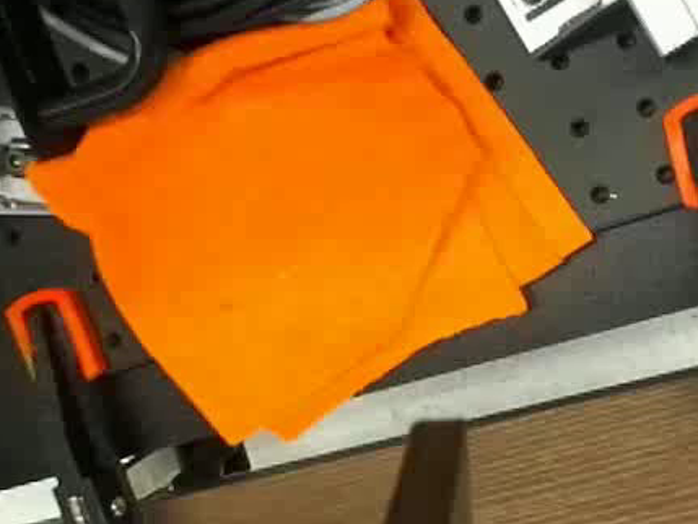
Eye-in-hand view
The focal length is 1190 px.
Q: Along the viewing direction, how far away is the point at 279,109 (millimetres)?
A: About 443 mm.
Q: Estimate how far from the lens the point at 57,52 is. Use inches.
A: About 18.1 in.
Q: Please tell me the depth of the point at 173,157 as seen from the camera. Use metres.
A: About 0.454 m.
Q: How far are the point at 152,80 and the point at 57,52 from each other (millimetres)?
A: About 50 mm.
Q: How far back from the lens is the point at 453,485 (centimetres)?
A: About 13.7 cm.
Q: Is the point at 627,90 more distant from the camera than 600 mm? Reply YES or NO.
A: NO.
